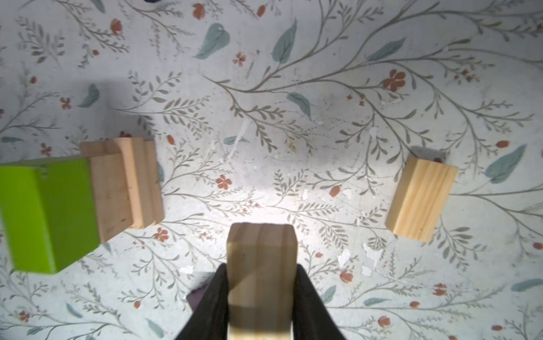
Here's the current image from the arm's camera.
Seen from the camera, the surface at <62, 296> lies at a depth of 232mm.
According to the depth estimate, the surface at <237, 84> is 165mm from the camera.
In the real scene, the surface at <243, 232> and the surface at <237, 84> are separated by 125mm, point to point.
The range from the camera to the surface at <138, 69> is 173mm.
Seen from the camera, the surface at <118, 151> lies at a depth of 157mm.
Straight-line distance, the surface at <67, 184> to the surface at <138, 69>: 110mm.
